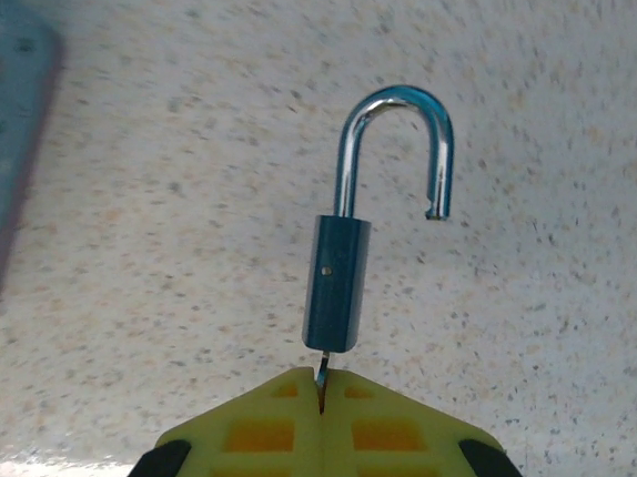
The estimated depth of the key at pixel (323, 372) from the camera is 9 cm.
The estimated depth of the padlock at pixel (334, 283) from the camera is 8 cm.
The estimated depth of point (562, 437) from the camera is 17 cm.
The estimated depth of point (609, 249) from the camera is 17 cm.
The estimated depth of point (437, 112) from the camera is 8 cm.
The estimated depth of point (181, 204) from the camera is 17 cm.
